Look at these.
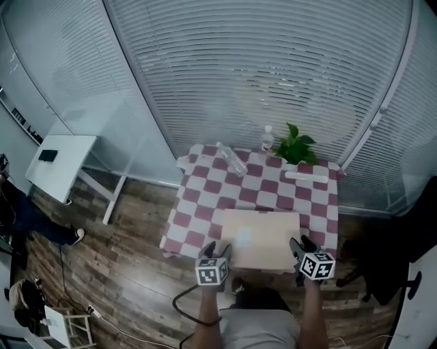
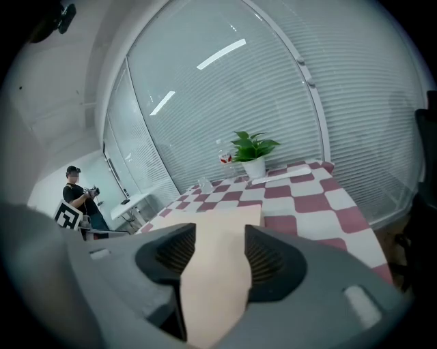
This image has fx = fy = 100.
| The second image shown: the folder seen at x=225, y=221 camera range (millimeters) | 201 |
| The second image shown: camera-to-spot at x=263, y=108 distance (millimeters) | 402 |
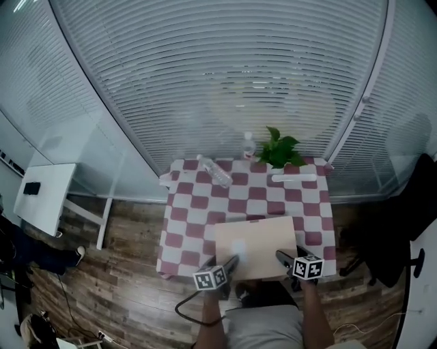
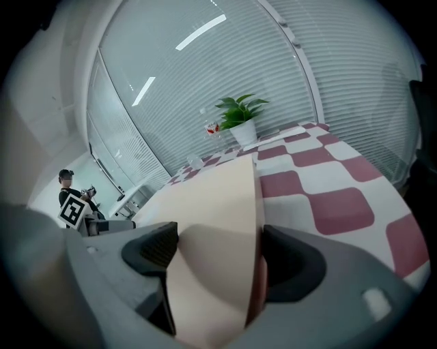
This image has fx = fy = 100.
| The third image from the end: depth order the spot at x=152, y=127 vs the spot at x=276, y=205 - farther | spot at x=152, y=127 |
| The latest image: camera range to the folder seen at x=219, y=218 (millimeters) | 90 |
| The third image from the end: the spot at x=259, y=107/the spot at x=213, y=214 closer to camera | spot at x=213, y=214 |
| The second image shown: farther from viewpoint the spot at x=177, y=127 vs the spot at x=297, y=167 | spot at x=177, y=127 |
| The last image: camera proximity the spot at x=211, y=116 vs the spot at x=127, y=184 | spot at x=211, y=116 |
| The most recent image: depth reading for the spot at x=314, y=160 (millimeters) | 170 |
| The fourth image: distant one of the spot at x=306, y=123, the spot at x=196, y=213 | spot at x=306, y=123 |
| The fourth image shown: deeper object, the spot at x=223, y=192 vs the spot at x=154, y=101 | spot at x=154, y=101 |
